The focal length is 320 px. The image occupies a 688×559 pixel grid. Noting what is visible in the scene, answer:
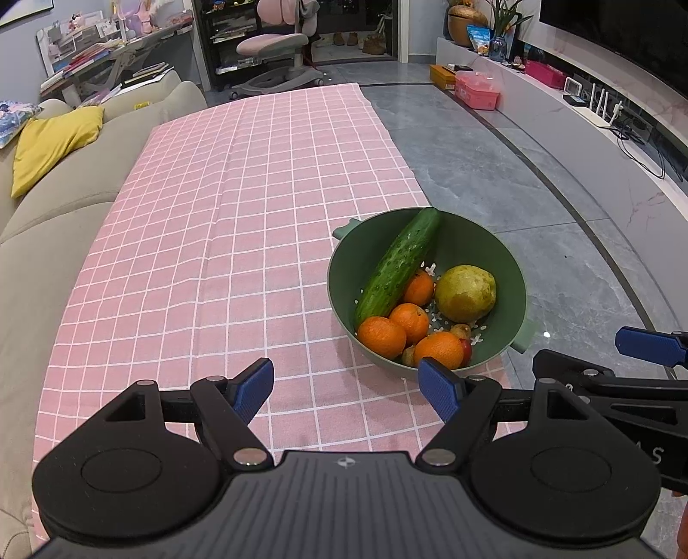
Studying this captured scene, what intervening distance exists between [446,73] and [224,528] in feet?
8.12

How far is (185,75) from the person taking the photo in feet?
6.58

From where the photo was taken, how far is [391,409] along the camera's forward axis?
307 millimetres

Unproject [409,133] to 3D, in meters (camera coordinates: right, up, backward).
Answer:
(0.322, 0.764, -1.455)

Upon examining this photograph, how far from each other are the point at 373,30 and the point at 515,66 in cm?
240.8

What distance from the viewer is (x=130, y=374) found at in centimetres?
33.4

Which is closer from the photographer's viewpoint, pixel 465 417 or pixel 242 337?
pixel 465 417

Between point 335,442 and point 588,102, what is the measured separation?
1.89 m

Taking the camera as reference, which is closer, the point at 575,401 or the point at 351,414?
the point at 575,401

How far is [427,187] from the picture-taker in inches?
46.29

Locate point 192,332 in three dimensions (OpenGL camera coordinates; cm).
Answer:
(-19.1, -5.7, -36.9)

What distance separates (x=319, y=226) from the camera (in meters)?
0.47

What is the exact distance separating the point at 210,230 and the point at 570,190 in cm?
148.2

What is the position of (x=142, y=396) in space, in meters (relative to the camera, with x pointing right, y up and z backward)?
(-0.060, -0.032, -0.078)

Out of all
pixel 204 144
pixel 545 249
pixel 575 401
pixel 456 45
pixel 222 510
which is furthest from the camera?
pixel 456 45

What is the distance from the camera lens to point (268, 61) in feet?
7.13

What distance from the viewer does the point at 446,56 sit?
202.2 cm

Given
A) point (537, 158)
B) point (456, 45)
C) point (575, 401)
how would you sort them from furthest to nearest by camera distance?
point (456, 45), point (537, 158), point (575, 401)

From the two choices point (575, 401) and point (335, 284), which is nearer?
point (575, 401)

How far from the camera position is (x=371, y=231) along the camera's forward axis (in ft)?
1.19

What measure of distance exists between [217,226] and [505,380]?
46.4 centimetres

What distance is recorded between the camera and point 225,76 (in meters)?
2.11

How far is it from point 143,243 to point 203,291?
0.19 meters
